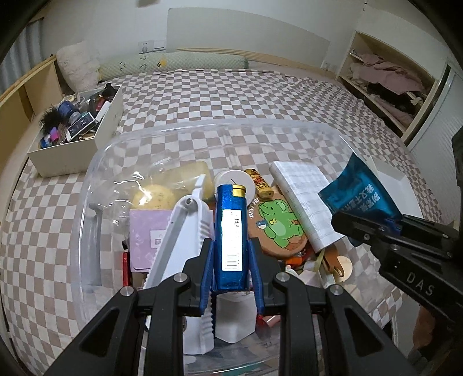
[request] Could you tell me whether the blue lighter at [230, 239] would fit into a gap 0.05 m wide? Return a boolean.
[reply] True
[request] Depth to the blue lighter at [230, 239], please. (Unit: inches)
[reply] Estimated at 4.7 in.
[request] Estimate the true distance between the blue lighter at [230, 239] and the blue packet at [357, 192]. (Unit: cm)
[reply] Approximately 10.3 cm.
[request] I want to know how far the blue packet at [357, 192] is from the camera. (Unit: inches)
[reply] Its depth is about 4.4 in.
